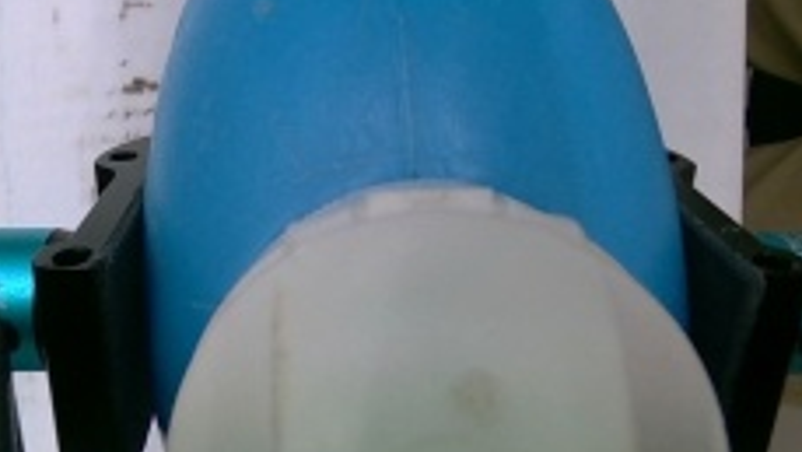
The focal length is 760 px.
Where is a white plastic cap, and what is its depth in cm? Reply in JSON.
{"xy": [450, 432], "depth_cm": 5.5}
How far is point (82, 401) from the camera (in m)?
0.084
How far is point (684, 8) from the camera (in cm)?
28.9
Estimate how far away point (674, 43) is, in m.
0.291
